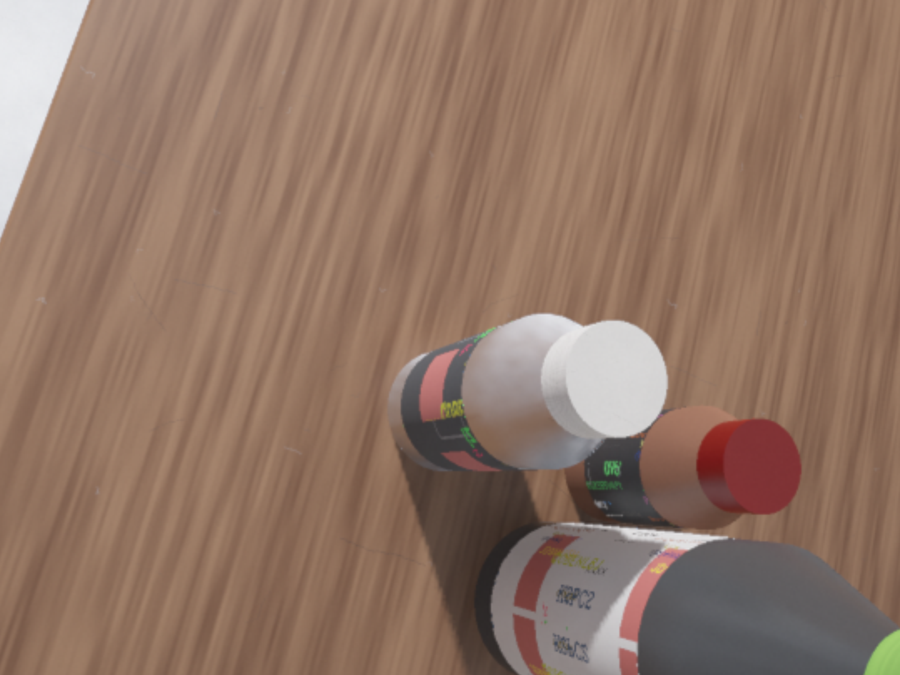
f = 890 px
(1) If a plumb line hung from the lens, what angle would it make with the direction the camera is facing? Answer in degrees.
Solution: 24
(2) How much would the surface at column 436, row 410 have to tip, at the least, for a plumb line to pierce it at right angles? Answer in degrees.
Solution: 90
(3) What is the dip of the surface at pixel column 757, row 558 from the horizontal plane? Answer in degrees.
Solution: 64
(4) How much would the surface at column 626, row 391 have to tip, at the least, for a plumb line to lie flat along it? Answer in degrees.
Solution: 90
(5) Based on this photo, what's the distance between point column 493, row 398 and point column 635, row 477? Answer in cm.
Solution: 8
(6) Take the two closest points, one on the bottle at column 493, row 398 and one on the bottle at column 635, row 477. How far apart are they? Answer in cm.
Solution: 3
